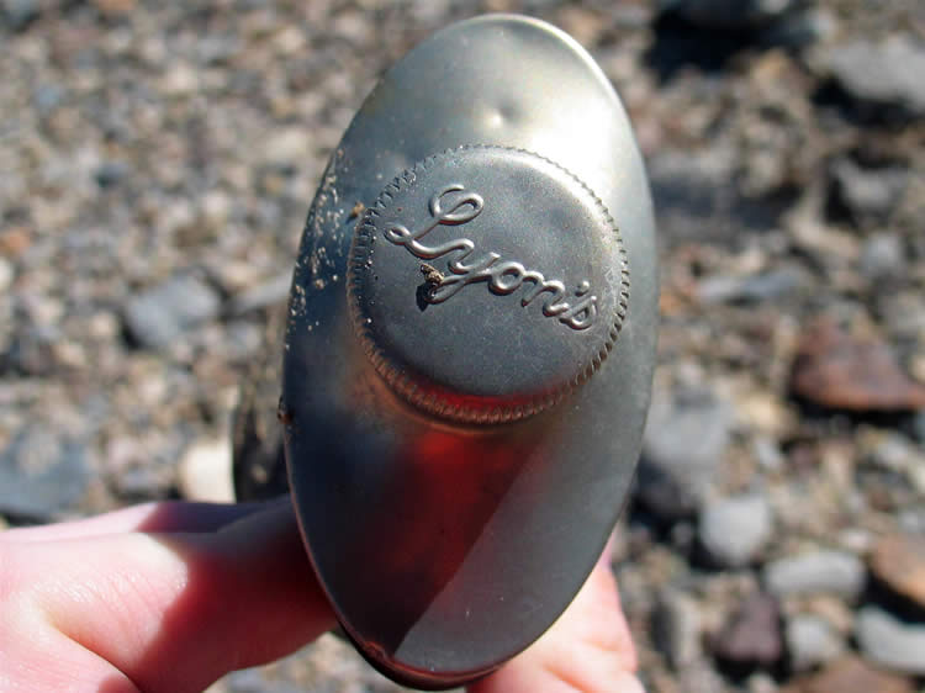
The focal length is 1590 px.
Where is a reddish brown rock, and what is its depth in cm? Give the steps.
Location: (751, 635)
Edge pixels: (733, 665), (775, 599)
Apparent span = sqrt((775 - 733)^2 + (665 - 599)^2) = 78 px
Actual span: about 2.0 cm
Depth = focal length * actual span / apparent span = 1590 * 2.0 / 78 = 40.8 cm
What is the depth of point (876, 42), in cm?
56.1
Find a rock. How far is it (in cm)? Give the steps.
Location: (682, 451)
Edge pixels: (660, 516), (704, 391)
Apparent span = sqrt((704 - 660)^2 + (516 - 391)^2) = 133 px
Actual span: about 3.7 cm
Depth = focal length * actual span / apparent span = 1590 * 3.7 / 133 = 44.2 cm
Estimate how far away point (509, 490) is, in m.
0.29
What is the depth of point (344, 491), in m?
0.28
